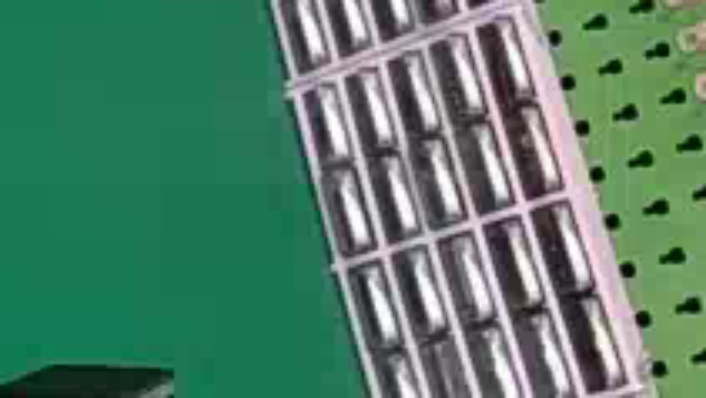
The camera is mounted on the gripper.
Point (x=470, y=15) is farther from the camera than point (x=15, y=68) by 16.8 cm.
The real-world distance between point (x=429, y=376) and point (x=660, y=262) is approximately 25.7 cm.
The range from the camera to point (x=152, y=55) is 53.3 cm.
